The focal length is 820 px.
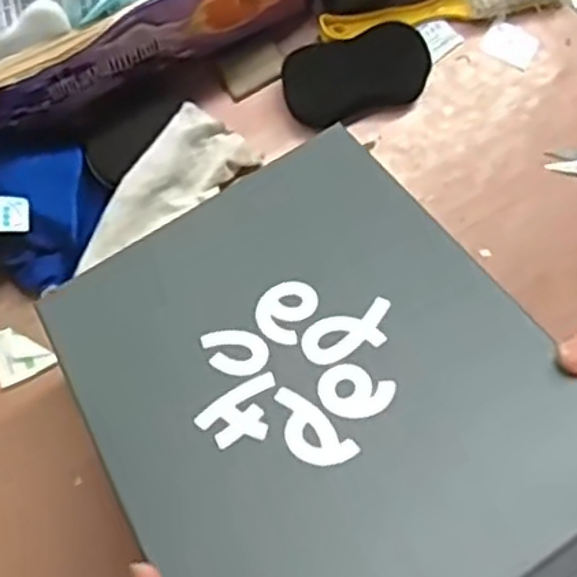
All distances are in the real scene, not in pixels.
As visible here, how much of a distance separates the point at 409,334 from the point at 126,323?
17.0 centimetres

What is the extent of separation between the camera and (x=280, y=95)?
0.68 m

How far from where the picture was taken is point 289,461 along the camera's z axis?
0.45m

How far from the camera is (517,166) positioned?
690 millimetres

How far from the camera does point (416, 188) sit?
0.68m

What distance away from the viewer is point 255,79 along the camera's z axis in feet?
2.26

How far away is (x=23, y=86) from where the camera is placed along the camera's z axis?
569 millimetres

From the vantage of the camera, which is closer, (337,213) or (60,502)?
(337,213)

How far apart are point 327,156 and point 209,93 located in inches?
7.39

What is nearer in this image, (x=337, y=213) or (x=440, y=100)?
(x=337, y=213)

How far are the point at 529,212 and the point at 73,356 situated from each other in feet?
1.28

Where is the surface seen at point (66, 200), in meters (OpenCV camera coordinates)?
(-0.173, -0.070, 0.638)

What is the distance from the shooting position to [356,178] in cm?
53.8

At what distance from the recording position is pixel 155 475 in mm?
458

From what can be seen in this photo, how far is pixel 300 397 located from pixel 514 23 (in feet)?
1.43

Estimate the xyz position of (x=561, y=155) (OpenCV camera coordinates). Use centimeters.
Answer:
(23.2, -11.4, 68.8)

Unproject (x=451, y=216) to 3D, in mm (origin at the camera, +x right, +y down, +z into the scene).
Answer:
(135, -61, 679)

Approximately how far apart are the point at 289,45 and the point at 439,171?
0.17 metres

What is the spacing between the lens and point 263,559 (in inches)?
16.82

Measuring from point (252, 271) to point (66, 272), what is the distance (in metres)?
0.18
